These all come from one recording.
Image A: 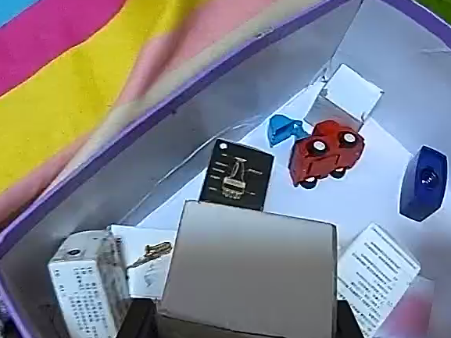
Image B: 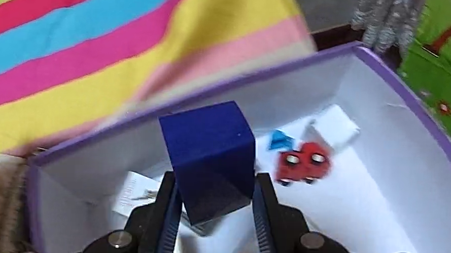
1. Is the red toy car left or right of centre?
right
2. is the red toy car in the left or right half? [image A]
right
